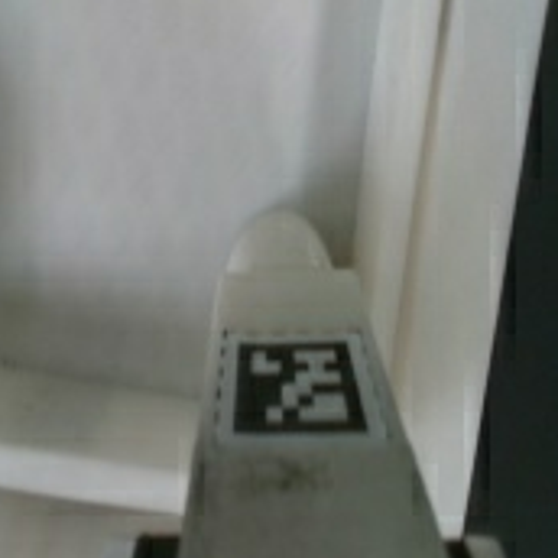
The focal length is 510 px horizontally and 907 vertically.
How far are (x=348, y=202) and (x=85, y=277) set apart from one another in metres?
0.075

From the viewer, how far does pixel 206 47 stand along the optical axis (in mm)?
136

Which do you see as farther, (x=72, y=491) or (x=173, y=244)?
(x=173, y=244)

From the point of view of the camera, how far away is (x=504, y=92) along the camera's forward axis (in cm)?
11.7

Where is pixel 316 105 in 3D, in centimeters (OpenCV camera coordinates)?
(1.0, -2.7, 14.1)

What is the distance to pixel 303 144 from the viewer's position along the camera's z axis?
0.142 meters

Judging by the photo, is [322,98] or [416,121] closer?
[416,121]

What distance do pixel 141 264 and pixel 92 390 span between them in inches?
0.98

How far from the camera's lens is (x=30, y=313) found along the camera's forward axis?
0.144m

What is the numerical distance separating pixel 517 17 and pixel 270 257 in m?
0.064

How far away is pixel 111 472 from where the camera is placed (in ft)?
0.405

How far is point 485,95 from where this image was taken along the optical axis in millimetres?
117

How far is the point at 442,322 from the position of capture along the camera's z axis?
126mm

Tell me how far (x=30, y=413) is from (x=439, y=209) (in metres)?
0.107

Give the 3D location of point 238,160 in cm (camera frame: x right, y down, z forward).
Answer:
(-1.1, -1.8, 14.1)

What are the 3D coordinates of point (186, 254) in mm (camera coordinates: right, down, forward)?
(-26, -4, 145)

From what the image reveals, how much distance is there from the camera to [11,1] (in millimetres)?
130

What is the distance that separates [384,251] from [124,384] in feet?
0.258

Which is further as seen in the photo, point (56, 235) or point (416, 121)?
point (56, 235)

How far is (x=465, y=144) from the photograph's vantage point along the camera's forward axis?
11.9 cm
